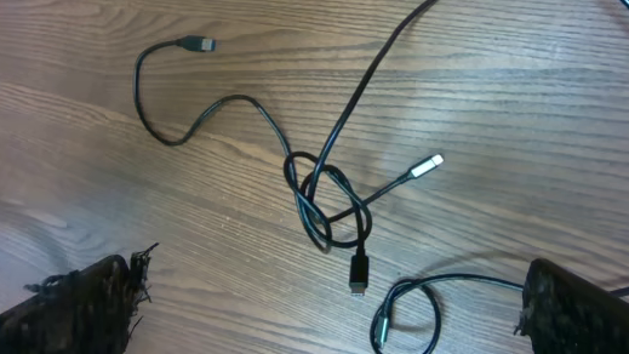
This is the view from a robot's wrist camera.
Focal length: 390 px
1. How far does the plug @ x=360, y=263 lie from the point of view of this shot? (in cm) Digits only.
25.8
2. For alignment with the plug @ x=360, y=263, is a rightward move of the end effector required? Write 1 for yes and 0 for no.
1
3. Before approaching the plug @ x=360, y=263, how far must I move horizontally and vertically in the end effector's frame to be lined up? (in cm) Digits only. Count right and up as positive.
1.6, -11.4
